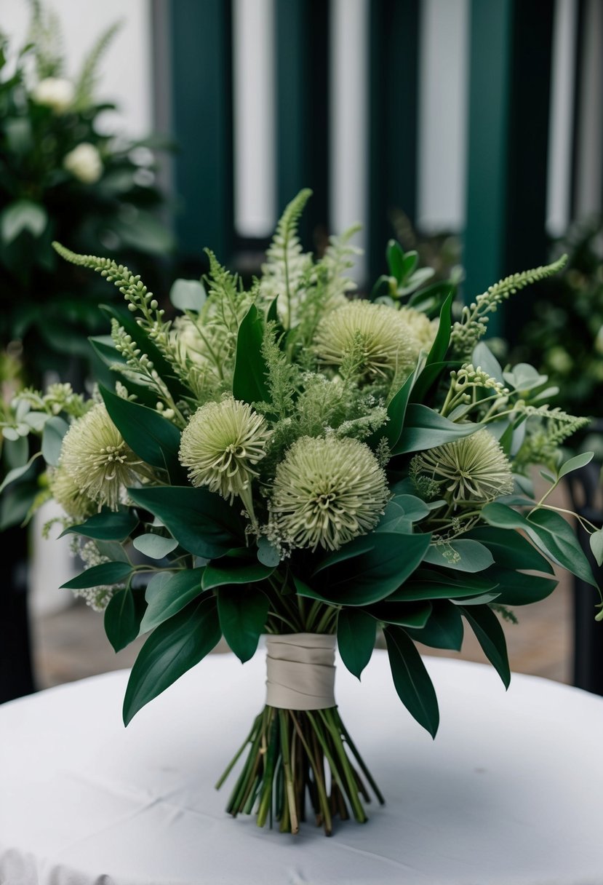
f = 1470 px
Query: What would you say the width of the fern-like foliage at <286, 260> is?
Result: 34 millimeters
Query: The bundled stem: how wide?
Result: 107 millimeters
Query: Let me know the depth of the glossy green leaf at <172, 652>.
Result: 970 millimeters
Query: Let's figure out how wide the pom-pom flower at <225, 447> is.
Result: 65 millimeters
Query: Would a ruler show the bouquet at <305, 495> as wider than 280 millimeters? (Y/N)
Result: Y
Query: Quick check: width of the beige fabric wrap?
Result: 49 millimeters
